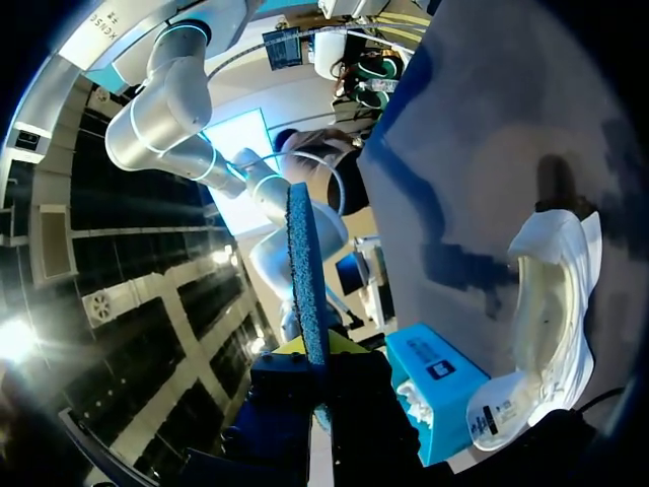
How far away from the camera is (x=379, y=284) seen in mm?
1700

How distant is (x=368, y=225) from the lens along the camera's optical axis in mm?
2263

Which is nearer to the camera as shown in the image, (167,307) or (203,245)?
(167,307)

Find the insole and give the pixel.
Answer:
(302,266)

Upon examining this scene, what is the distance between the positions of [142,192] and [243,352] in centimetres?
507.8

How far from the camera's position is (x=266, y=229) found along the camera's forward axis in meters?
2.21

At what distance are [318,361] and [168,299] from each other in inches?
193.52

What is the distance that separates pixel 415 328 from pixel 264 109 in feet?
7.42

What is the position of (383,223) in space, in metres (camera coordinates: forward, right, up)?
(0.808, 0.237, 0.096)

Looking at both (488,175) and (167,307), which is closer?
(488,175)

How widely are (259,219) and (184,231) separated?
4.01m

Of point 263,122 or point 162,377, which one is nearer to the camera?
point 263,122

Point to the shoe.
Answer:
[545,309]

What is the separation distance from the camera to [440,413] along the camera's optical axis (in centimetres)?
26.6

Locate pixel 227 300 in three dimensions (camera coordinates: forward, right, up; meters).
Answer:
(5.596, -2.720, -1.496)

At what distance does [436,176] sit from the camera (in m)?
0.37

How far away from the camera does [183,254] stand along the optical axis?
4416mm

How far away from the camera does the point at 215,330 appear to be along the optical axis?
15.482 ft

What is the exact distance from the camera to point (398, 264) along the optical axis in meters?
0.76
